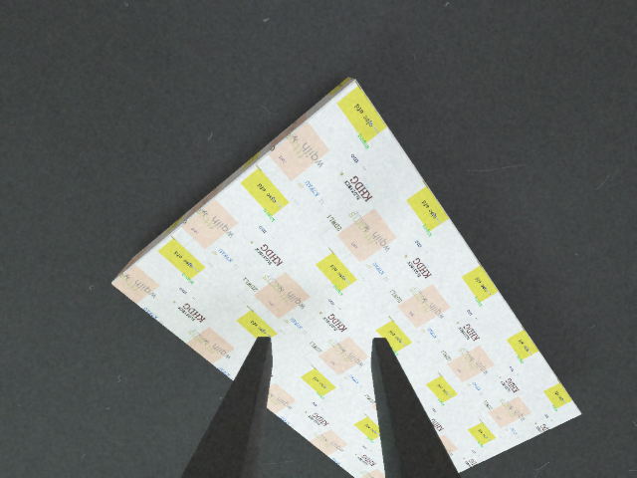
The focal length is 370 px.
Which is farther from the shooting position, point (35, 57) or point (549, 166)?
point (549, 166)

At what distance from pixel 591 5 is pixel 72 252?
28.9 cm

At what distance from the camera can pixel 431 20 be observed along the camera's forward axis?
0.17 m

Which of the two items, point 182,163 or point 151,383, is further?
point 151,383

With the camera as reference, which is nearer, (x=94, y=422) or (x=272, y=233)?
(x=272, y=233)

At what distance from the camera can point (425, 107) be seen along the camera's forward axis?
0.18 meters

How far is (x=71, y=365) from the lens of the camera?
242 mm

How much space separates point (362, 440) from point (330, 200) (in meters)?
0.17

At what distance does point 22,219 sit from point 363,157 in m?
0.18

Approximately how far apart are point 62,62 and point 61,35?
0.036 ft

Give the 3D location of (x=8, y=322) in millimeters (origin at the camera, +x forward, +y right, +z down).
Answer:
(225, -191, 51)

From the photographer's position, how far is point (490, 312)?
20.1 centimetres

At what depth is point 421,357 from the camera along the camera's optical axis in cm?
21.3

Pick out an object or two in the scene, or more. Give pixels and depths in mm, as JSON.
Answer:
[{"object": "box", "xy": [343, 282], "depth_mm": 189}]

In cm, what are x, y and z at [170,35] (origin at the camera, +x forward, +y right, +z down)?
(16.3, -6.6, -9.1)

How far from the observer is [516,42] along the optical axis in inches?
6.69

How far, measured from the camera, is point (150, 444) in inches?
10.96

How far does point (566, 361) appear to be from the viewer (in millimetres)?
259
